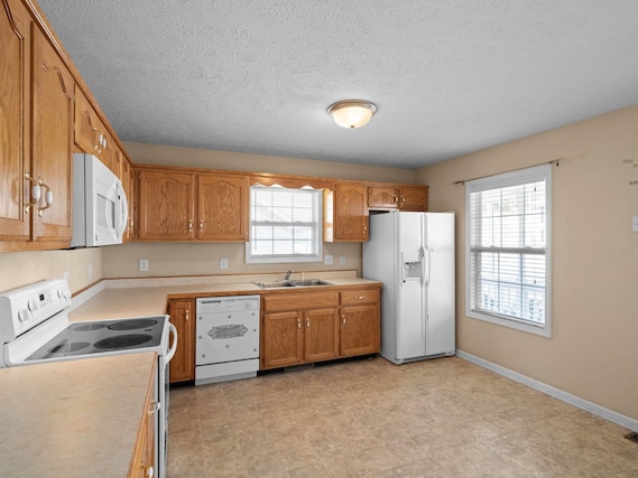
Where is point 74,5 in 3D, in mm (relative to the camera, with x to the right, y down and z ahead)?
(-1074, -1030, 1579)

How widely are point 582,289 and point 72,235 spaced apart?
362 centimetres

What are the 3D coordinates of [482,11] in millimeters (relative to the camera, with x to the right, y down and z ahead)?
(733, -1019, 1606)

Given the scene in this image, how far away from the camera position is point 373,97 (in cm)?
256

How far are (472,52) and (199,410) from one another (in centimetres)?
318

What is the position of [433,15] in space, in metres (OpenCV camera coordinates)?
(0.52, -1.02, 1.64)

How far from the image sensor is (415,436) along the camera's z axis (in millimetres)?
2570

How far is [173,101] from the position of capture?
2658mm

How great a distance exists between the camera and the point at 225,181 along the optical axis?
3.83 m

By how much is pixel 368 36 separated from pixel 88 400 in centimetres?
195

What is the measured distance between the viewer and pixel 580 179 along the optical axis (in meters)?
3.04

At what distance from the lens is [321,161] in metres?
4.59

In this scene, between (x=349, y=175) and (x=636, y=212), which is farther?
(x=349, y=175)

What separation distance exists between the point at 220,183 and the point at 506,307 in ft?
10.8

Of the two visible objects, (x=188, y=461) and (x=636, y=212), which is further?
(x=636, y=212)

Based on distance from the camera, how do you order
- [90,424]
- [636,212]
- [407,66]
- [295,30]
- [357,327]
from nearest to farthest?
[90,424], [295,30], [407,66], [636,212], [357,327]

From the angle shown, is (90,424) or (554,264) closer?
(90,424)

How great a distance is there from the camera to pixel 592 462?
2.27m

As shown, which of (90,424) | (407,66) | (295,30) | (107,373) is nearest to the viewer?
(90,424)

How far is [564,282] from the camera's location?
316 centimetres

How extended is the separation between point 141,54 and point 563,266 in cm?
359

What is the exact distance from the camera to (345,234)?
14.4 feet

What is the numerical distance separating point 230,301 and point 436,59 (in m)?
2.69
